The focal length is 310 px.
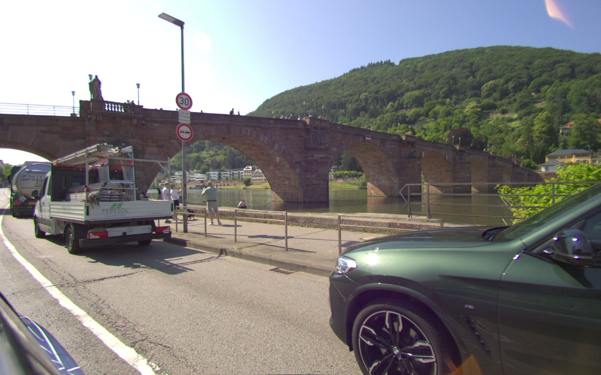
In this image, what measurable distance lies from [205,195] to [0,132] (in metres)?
25.3

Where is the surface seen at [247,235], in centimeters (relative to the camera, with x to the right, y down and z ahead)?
(-150, 146, 964)

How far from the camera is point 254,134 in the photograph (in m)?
41.5

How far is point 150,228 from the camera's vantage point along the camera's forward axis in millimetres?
7934

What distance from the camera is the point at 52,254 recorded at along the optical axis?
801 cm

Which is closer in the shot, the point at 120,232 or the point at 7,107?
the point at 120,232

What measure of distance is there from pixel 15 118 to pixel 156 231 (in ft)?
91.6

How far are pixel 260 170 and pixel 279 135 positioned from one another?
9.27 metres

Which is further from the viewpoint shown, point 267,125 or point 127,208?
point 267,125

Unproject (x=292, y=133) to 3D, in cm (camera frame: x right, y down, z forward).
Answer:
(-44, -763, 4591)

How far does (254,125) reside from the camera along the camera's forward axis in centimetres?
4130

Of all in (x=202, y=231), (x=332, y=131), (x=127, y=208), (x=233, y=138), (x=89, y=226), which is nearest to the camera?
(x=89, y=226)

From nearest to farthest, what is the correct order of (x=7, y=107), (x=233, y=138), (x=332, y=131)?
(x=7, y=107), (x=233, y=138), (x=332, y=131)

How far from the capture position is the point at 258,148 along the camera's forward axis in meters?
44.9

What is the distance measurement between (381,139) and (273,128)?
26485mm

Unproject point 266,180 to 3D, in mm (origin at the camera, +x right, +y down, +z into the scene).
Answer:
(-4990, -991, 52361)

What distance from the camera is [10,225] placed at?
53.6 ft

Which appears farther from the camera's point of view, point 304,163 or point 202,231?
point 304,163

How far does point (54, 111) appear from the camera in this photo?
92.2 ft

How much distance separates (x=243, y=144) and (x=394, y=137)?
3396 cm

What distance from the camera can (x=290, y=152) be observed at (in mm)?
45711

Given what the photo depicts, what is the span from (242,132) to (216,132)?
145 inches

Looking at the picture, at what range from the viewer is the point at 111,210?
7027 millimetres
